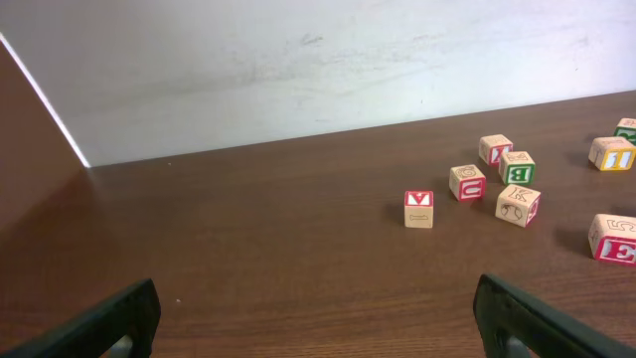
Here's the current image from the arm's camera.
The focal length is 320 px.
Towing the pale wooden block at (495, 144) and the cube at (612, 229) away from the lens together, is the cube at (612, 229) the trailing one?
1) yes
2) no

1)

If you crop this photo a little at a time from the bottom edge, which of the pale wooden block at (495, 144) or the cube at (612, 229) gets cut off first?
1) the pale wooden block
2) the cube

2)

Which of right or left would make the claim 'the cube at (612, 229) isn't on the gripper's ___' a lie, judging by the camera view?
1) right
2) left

1)

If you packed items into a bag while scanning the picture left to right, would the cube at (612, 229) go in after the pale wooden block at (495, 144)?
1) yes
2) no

1)

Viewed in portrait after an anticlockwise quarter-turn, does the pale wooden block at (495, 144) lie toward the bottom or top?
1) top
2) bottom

1)

